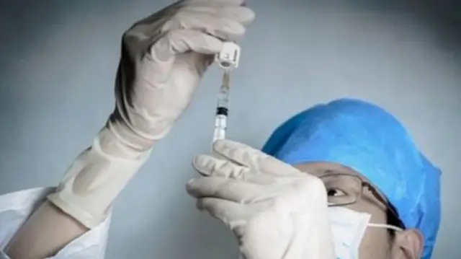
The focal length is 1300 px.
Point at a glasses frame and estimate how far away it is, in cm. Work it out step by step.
Location: (370, 190)
Edge pixels: (327, 171), (404, 225)
Span in the image = √((404 - 327)² + (225 - 171)²) = 94 px
Physical span ≈ 10.5 cm
Depth = focal length · physical span / span in the image = 1300 · 10.5 / 94 = 145.2 cm
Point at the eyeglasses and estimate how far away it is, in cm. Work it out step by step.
Location: (351, 191)
Edge pixels: (320, 177), (403, 224)
Span in the image = √((403 - 320)² + (224 - 177)²) = 95 px
Physical span ≈ 10.5 cm
Depth = focal length · physical span / span in the image = 1300 · 10.5 / 95 = 143.7 cm
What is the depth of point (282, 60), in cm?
173.5
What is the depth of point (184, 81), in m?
1.358
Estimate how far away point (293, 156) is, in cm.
145.3
